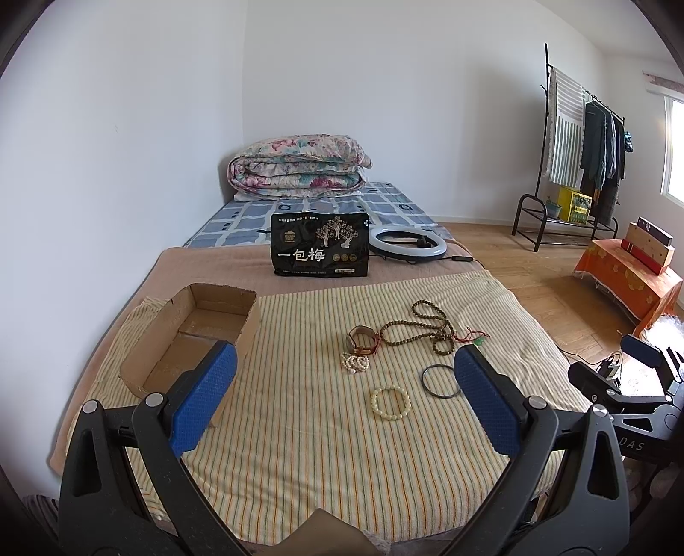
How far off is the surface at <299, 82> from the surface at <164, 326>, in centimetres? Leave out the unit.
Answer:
166.3
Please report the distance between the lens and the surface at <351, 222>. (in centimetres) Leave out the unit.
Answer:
61.2
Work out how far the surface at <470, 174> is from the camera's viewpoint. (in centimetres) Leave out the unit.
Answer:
182.4
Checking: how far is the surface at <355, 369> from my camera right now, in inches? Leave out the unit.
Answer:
15.6
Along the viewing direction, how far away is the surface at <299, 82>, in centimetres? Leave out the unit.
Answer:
139.5
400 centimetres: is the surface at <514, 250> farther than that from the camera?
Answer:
no
